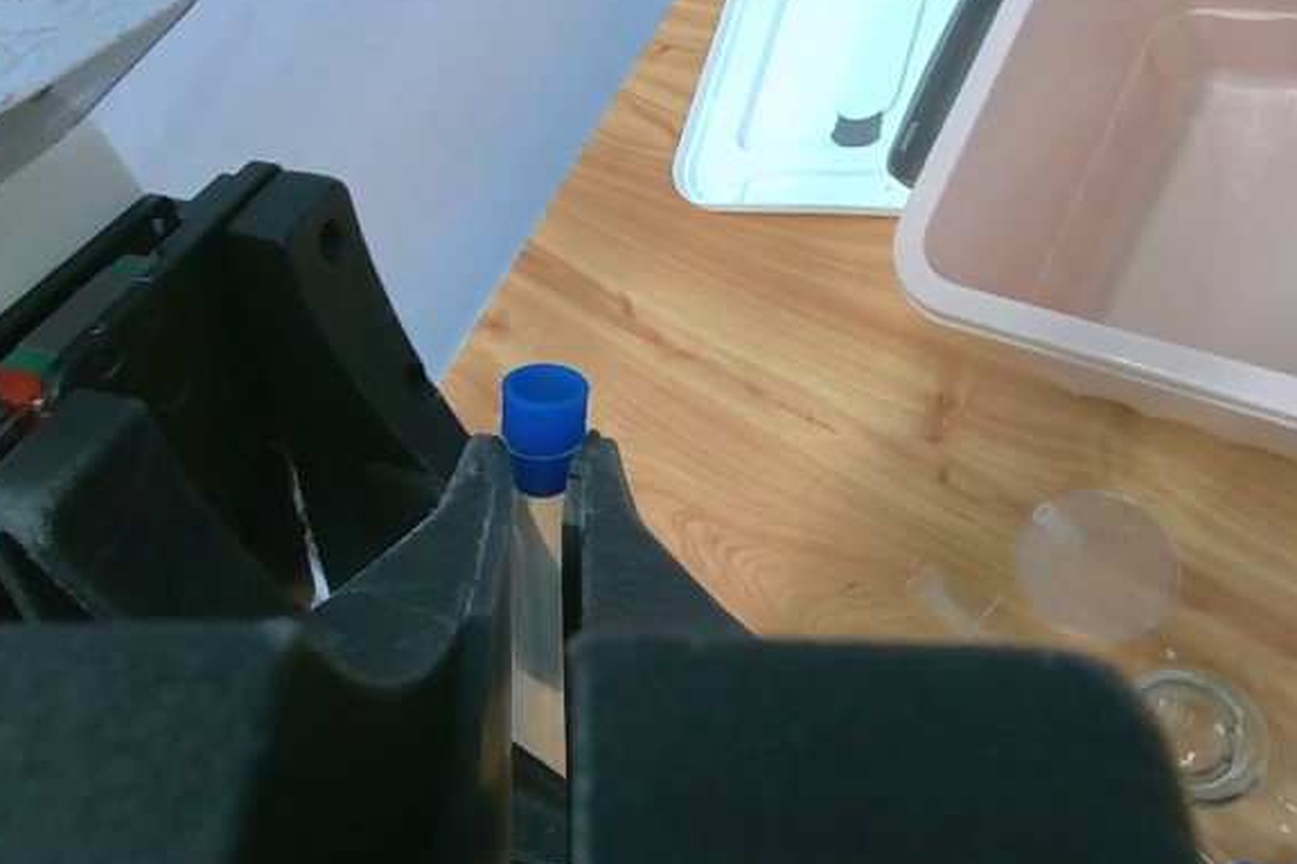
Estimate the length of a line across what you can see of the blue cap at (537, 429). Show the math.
Actual size ~ 1.2 cm
Edges: (501, 429), (585, 429)
Apparent size = 585 - 501 = 84 px
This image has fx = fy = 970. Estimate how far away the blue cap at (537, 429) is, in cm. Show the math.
Depth = focal length * actual size / apparent size = 970 * 1.2 / 84 = 13.9 cm
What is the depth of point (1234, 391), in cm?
27.5
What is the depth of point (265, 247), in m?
0.155
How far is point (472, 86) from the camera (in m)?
0.666
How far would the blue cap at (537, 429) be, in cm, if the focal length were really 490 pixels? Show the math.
Depth = focal length * actual size / apparent size = 490 * 1.2 / 84 = 7.0 cm
